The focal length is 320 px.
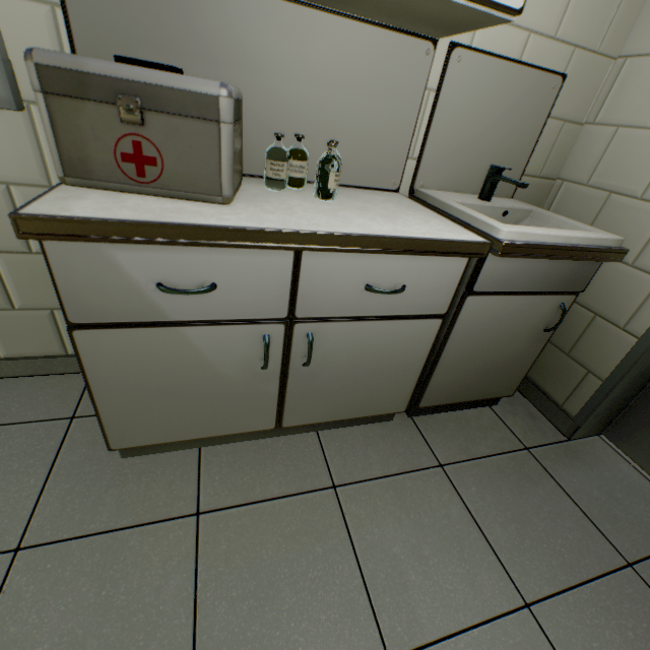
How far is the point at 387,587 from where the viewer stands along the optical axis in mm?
1027

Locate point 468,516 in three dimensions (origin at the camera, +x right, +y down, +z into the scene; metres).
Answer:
(0.56, 0.74, 1.26)

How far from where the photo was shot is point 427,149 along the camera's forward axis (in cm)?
142

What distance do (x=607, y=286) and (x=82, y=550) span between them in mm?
2280

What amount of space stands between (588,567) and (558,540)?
105 mm

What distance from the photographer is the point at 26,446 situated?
1228mm

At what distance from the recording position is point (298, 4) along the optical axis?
106 centimetres

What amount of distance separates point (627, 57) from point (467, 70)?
765 millimetres

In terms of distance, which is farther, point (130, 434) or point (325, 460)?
point (325, 460)

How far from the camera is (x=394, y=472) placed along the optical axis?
4.50 ft

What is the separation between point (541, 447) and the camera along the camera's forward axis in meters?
1.61

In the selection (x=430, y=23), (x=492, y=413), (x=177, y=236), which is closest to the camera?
(x=177, y=236)

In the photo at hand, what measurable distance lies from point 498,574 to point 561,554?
0.96ft

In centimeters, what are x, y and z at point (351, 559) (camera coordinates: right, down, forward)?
(9, 78, 108)

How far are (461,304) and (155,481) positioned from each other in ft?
4.31

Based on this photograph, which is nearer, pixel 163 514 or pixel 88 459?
pixel 163 514

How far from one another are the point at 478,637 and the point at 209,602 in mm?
795

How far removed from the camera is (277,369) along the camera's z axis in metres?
1.15

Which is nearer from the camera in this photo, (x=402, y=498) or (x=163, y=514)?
(x=163, y=514)

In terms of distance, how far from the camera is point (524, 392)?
1.91m

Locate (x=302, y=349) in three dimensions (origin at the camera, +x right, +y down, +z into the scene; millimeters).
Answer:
(-80, 87, 1134)

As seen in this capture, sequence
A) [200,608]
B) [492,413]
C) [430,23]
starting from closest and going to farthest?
1. [200,608]
2. [430,23]
3. [492,413]

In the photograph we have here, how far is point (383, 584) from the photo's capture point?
1.03 metres
